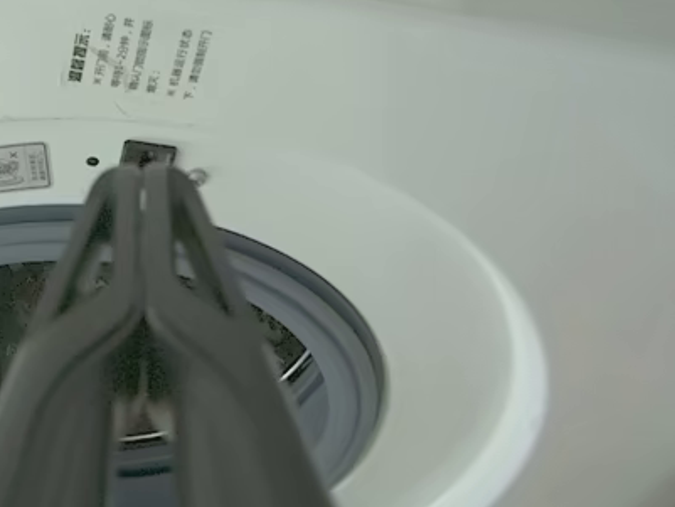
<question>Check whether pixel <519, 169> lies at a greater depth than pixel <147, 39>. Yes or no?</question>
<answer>yes</answer>
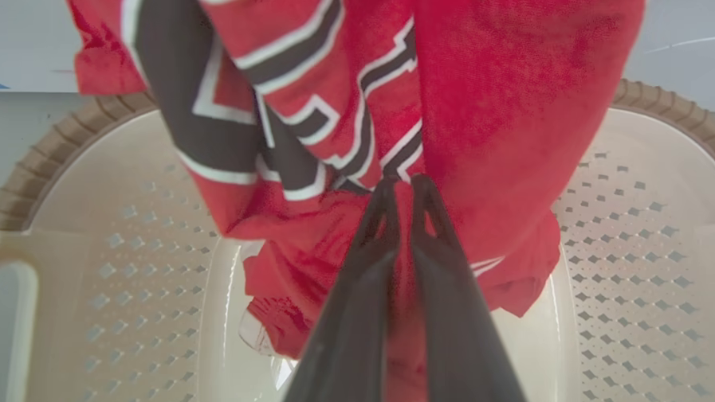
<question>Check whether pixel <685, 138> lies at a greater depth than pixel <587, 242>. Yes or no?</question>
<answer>no</answer>
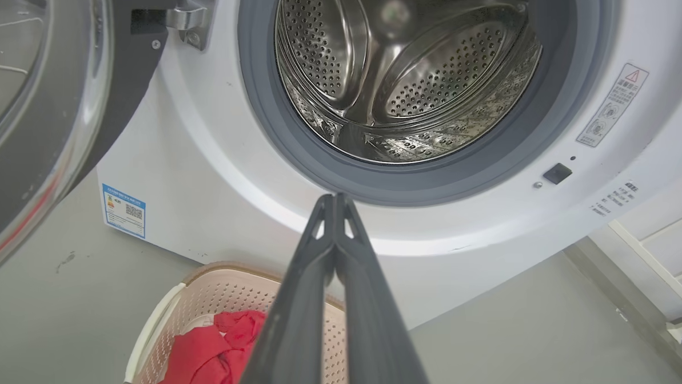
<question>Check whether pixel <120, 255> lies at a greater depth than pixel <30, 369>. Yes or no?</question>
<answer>yes</answer>
